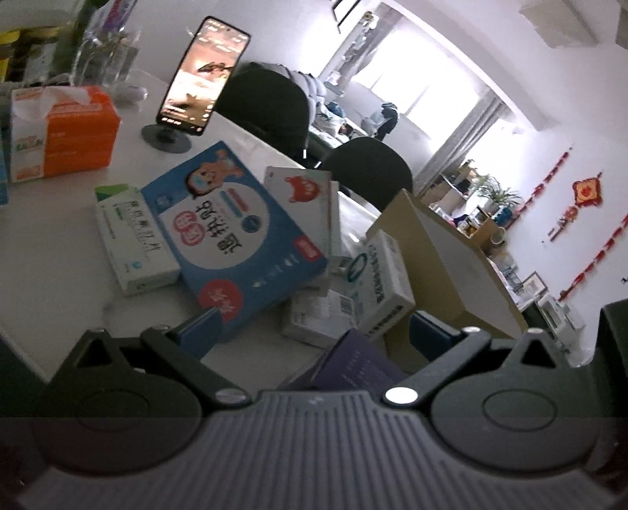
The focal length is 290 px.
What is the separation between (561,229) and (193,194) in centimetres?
328.4

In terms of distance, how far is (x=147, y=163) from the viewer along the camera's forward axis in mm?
318

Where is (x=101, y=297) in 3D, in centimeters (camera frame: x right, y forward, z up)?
(-16.2, 17.4, -4.0)

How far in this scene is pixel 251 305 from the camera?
0.707 ft

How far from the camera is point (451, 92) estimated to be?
3.983 m

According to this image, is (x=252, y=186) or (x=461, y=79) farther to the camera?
(x=461, y=79)

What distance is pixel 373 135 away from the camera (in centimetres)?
416.2

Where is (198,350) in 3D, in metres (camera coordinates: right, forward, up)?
(-0.047, 0.105, -0.043)

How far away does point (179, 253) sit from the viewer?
0.749ft

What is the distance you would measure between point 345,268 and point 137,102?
17.98 inches

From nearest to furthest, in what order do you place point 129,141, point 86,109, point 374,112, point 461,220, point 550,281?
1. point 86,109
2. point 129,141
3. point 550,281
4. point 461,220
5. point 374,112

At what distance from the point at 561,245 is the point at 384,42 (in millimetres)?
3805

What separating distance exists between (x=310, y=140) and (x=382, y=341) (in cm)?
113.0

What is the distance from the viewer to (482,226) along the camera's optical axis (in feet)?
10.237

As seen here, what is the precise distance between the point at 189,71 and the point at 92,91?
0.434 feet

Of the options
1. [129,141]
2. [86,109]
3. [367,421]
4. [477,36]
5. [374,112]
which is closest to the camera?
[367,421]

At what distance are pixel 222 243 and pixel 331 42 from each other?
3217 millimetres

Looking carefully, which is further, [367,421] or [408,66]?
[408,66]

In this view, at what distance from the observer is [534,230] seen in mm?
2600

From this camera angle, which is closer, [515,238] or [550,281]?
[550,281]

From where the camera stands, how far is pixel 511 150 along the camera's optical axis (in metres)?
3.621

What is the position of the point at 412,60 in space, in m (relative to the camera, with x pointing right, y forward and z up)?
(1.541, 3.816, 2.927)

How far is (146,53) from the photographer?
54.2cm
